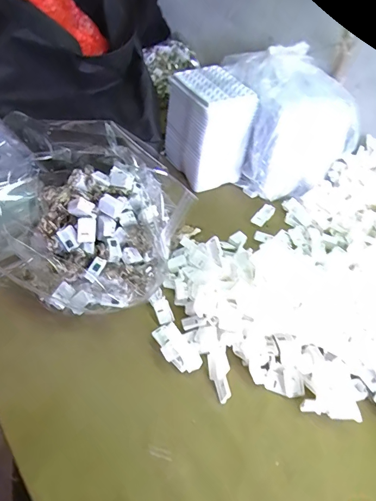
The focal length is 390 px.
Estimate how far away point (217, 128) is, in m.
0.61
